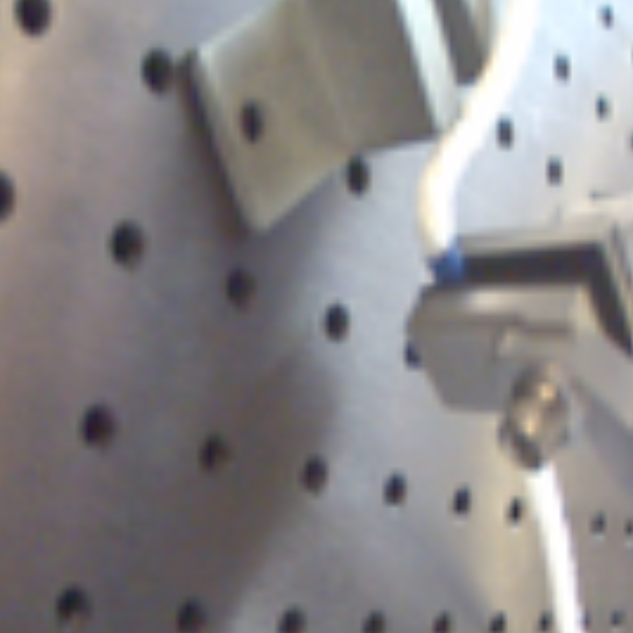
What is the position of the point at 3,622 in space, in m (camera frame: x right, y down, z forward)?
(-0.052, 0.039, 0.113)

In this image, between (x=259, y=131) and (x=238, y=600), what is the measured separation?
0.069 metres

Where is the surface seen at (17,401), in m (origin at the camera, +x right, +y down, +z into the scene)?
(-0.049, 0.010, 0.115)

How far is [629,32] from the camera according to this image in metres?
0.238

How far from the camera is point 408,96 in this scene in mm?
136

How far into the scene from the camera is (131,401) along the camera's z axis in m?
0.128

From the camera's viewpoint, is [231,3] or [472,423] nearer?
[231,3]

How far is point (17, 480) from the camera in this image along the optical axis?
115 mm

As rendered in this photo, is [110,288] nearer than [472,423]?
Yes

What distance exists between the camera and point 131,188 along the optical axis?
0.417ft

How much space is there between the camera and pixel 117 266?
0.412 ft

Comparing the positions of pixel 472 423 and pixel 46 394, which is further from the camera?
pixel 472 423

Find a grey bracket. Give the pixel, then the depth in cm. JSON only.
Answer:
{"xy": [337, 74], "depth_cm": 14.7}

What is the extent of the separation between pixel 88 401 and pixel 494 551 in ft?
0.386

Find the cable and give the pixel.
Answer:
(437, 181)

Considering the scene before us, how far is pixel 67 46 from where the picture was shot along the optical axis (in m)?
0.118

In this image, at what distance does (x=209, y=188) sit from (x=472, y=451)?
3.49 inches

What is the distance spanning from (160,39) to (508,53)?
0.066 meters

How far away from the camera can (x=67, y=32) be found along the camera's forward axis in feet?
0.388
